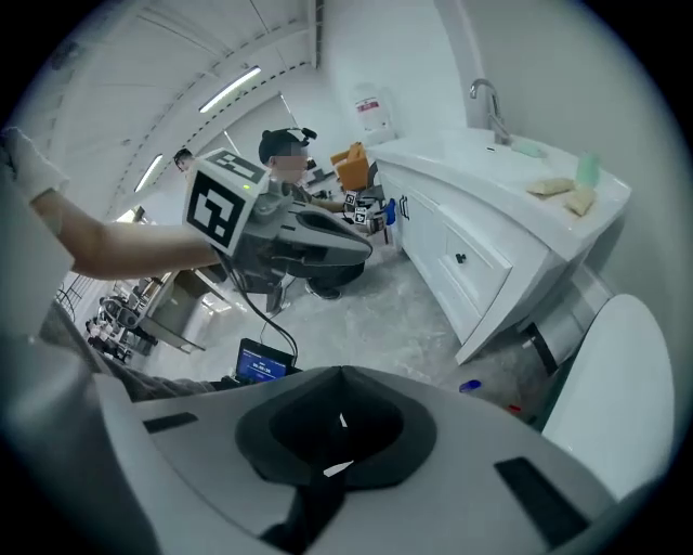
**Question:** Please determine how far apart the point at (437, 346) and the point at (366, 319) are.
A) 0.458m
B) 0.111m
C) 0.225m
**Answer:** A) 0.458m

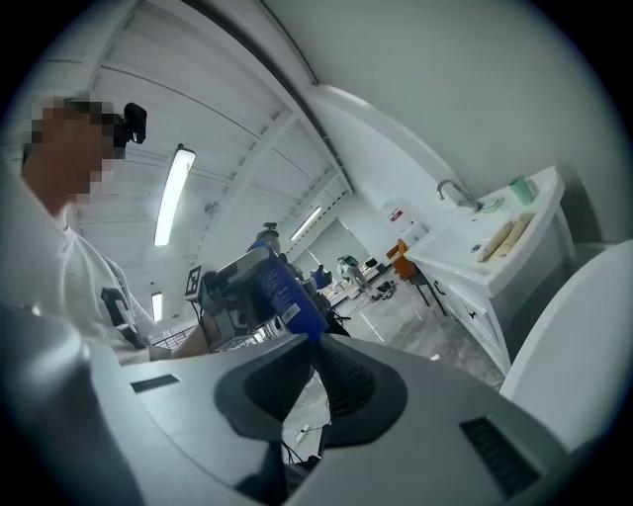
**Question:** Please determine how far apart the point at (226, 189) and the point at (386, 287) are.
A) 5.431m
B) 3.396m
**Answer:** B) 3.396m

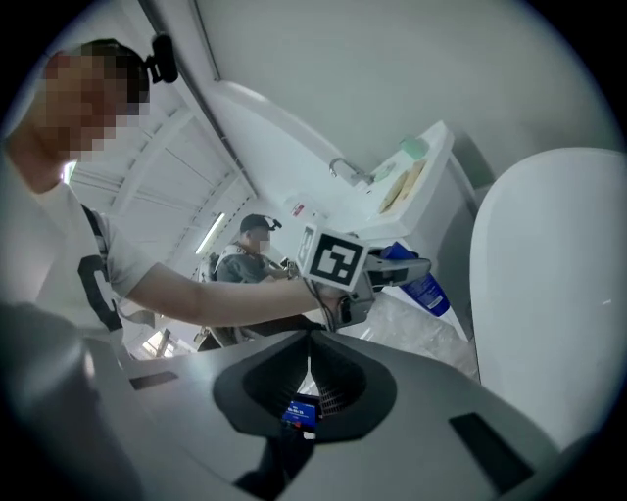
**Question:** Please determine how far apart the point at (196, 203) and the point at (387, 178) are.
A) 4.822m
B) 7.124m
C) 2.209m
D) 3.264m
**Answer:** D) 3.264m

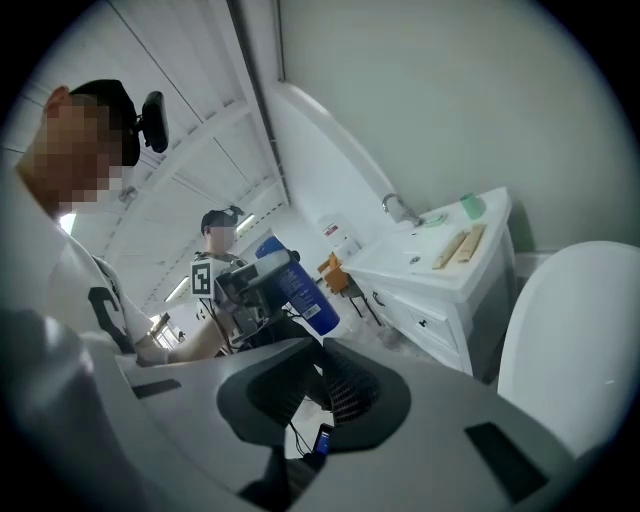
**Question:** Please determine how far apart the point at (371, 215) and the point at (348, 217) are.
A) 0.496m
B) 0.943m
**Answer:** A) 0.496m

